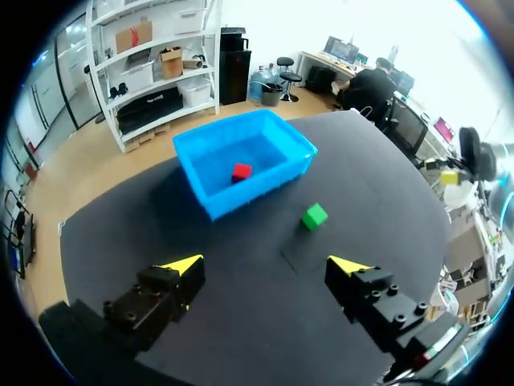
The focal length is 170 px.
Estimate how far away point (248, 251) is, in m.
0.255
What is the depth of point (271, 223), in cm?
28.5
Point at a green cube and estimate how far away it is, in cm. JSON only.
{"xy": [315, 215], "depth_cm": 27.2}
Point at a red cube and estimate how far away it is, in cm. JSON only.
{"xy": [241, 171], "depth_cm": 29.5}
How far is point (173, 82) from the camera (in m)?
1.313
